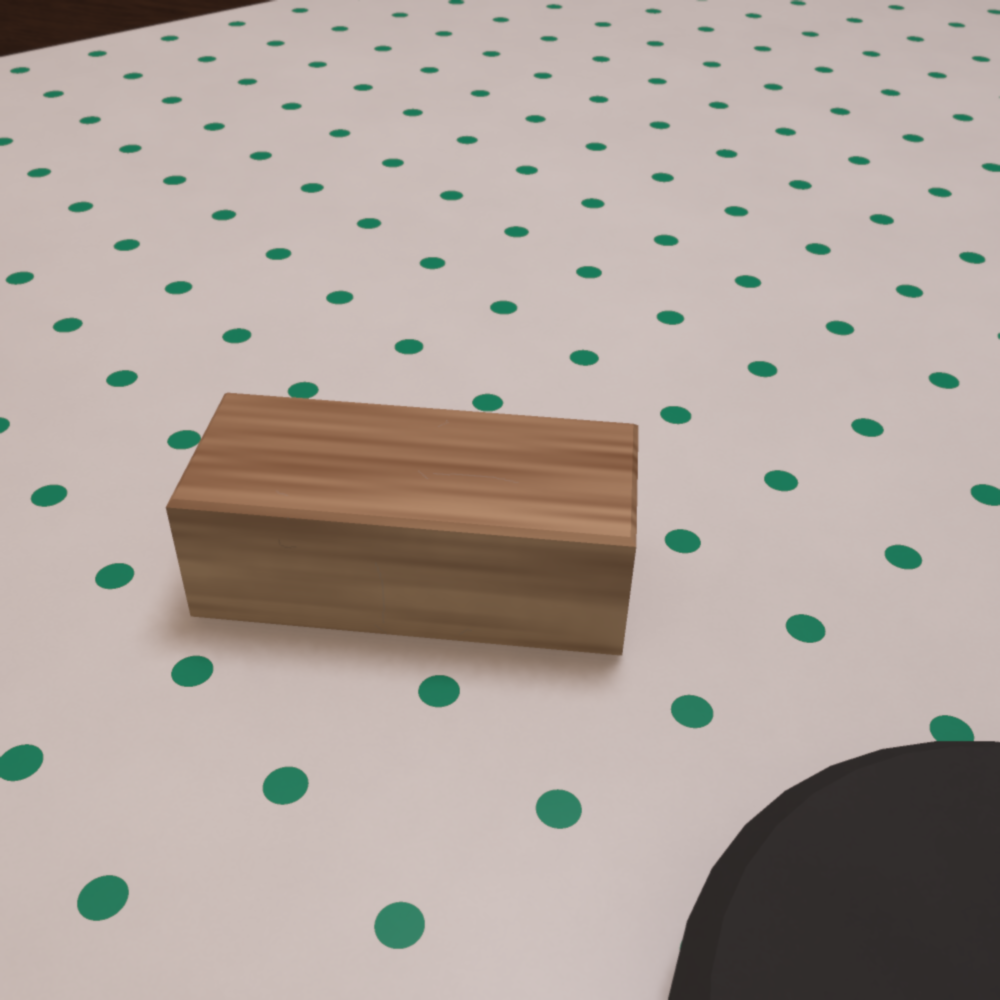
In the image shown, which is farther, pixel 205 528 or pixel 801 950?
pixel 205 528

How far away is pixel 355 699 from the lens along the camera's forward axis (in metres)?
0.22

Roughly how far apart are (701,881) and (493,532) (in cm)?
7.1

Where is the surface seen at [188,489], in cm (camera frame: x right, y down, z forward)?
(-6.0, -0.2, 21.5)

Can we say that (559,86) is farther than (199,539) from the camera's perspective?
Yes

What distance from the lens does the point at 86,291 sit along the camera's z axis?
33.6cm

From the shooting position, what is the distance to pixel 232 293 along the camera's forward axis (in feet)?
1.10

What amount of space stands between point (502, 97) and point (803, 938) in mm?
382

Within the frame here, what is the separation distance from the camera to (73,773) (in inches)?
7.99

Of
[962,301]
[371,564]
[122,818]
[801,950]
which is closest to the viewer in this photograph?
[801,950]

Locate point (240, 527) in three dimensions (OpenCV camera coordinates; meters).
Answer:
(-0.050, 0.005, 0.214)

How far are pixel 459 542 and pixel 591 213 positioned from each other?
205 mm

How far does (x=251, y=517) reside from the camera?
212mm

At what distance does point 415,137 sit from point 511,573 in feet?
0.88

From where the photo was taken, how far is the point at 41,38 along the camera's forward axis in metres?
3.04

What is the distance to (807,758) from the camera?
0.684 feet

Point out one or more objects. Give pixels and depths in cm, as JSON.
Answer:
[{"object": "block", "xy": [411, 522], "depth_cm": 20.9}]

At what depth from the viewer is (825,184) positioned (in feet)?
1.32
